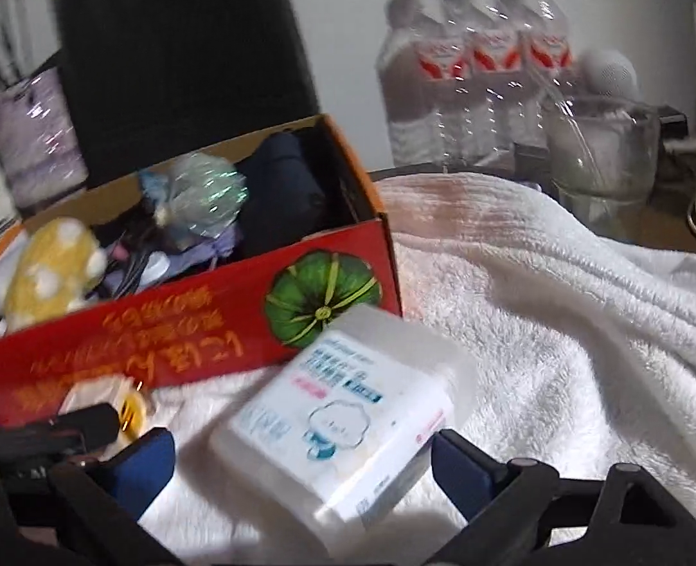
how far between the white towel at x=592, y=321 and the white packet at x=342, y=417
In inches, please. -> 4.8 in
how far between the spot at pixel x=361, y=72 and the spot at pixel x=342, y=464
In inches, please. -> 18.9 in
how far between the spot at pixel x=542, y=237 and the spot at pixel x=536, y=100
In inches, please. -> 13.1 in
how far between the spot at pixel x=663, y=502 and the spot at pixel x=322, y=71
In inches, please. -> 20.8 in
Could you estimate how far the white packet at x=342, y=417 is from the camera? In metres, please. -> 0.145 m
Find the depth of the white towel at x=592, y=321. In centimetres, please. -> 19.1 cm
